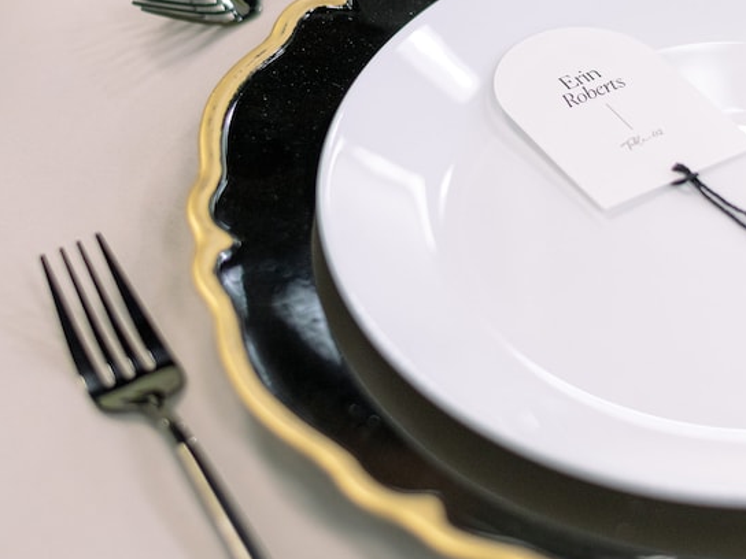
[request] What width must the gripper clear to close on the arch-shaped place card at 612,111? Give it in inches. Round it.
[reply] Approx. 2 inches
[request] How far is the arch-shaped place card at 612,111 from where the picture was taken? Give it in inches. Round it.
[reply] Approx. 26 inches
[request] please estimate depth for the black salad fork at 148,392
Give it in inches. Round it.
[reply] Approx. 25 inches
